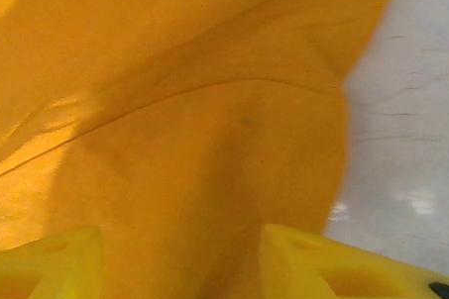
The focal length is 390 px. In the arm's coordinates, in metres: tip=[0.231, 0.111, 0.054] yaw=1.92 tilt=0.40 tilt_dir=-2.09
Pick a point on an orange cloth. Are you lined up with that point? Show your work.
Orange cloth: pixel (121, 64)
Going straight down, the gripper lands at: (207, 187)
Error right in the image ≈ -0.029 m
Error up in the image ≈ 0.040 m
Image right, in the arm's axes = (cos(yaw), sin(yaw)) = (cos(1.92), sin(1.92)) = (-0.342, 0.940)
Image up, in the arm's axes = (-sin(yaw), cos(yaw)) = (-0.940, -0.342)
Move = error right × image right + error up × image up = -0.029 × (-0.342, 0.940) + 0.040 × (-0.940, -0.342) = (-0.028, -0.041) m
Goal = tip + move = (0.231, 0.111) + (-0.028, -0.041) = (0.203, 0.070) m
Distance to move = √((-0.028)² + (-0.041)²) = 0.050 m
Lined up (within 0.02 m)? 0.050 ≥ 0.02, so no
